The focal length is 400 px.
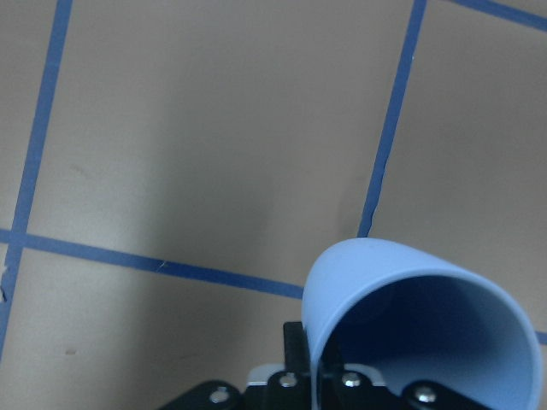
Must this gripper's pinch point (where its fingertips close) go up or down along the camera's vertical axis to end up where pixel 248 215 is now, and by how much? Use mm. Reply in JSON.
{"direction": "up", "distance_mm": 51}

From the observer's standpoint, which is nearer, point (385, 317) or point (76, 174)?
point (385, 317)

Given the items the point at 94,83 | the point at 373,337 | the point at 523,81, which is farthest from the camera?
the point at 523,81

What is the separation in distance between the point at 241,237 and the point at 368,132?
0.407ft

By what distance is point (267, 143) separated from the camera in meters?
0.293

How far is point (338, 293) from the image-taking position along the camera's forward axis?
14.9 cm

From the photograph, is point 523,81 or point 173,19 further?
point 523,81

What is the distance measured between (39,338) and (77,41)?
0.699 ft

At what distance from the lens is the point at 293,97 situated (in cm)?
29.2

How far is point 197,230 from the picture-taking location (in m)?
0.292

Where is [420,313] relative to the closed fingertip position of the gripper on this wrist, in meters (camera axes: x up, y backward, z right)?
(0.003, -0.042, 0.062)

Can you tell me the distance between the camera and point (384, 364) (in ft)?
0.669

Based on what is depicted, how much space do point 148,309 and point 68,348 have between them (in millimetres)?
63

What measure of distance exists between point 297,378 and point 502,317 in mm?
87

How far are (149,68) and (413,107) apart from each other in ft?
0.643

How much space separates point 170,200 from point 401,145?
17.8 centimetres

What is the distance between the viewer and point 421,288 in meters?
0.203

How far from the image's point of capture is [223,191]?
0.957 ft

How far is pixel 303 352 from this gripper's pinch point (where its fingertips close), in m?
0.028

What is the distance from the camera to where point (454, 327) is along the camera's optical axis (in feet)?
0.575

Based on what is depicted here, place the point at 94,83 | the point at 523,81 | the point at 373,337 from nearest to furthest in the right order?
1. the point at 373,337
2. the point at 94,83
3. the point at 523,81

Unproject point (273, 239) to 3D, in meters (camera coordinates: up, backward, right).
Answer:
(-0.025, -0.298, -0.002)

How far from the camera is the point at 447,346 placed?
0.177m

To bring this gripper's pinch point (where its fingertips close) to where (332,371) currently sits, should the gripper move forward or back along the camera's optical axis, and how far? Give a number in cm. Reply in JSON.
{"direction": "back", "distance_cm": 4.1}

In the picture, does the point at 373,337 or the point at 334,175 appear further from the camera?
the point at 334,175

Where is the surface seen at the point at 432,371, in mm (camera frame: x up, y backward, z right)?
(-74, -178, 71)

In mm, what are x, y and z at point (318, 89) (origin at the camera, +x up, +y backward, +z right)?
(87, -294, 32)
